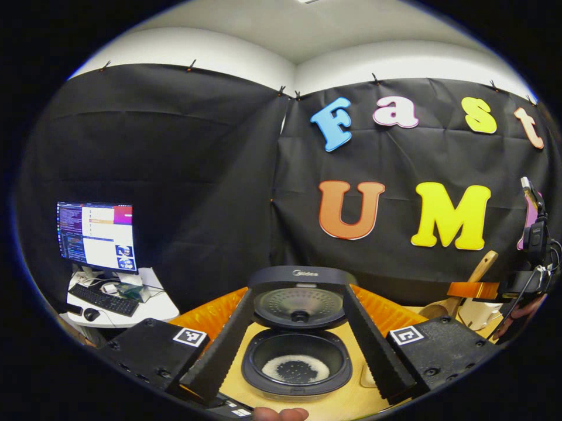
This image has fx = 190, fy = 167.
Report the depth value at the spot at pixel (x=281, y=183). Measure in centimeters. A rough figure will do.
Looks like 105 cm.

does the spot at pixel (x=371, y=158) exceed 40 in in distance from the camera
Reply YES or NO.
NO

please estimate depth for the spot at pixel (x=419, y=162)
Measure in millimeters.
Roughly 568 mm from the viewpoint.

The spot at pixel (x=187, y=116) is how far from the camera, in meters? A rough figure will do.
That's 0.70 m.

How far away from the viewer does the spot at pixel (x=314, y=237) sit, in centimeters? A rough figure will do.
The camera is 88 cm from the spot at pixel (x=314, y=237).

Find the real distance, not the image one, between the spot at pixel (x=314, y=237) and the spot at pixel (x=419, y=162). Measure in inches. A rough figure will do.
~25 in

